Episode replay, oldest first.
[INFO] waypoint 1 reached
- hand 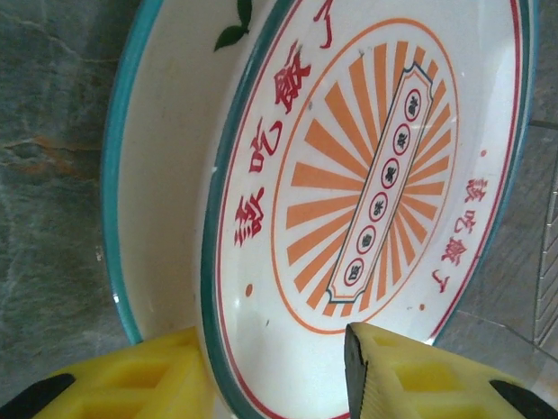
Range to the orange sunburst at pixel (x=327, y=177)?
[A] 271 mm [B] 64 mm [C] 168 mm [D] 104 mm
D

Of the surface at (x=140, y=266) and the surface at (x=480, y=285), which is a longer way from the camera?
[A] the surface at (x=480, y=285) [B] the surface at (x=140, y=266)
A

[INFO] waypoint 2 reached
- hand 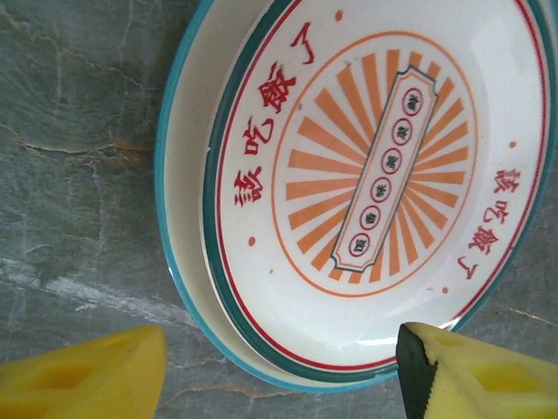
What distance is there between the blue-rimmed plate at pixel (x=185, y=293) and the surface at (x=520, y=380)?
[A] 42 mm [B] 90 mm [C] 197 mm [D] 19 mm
B

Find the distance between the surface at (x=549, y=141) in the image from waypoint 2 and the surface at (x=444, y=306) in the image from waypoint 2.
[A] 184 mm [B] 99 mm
B

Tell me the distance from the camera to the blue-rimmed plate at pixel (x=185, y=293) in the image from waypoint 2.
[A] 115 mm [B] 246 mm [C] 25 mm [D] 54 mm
A

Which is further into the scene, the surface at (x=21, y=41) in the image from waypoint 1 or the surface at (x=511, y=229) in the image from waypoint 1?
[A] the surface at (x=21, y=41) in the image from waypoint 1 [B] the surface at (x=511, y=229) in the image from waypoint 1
B

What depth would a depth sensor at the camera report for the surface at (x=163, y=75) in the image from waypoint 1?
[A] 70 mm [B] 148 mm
A

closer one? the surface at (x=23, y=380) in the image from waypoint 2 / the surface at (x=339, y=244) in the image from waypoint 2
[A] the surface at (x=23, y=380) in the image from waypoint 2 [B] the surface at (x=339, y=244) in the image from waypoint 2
A

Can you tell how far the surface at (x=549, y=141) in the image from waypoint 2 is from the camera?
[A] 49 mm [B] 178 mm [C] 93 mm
B

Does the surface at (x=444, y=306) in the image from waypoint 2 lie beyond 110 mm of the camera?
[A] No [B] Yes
B

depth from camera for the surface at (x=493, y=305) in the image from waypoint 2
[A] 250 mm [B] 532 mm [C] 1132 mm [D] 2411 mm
A

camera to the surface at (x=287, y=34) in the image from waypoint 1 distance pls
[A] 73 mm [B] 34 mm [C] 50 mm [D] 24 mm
A

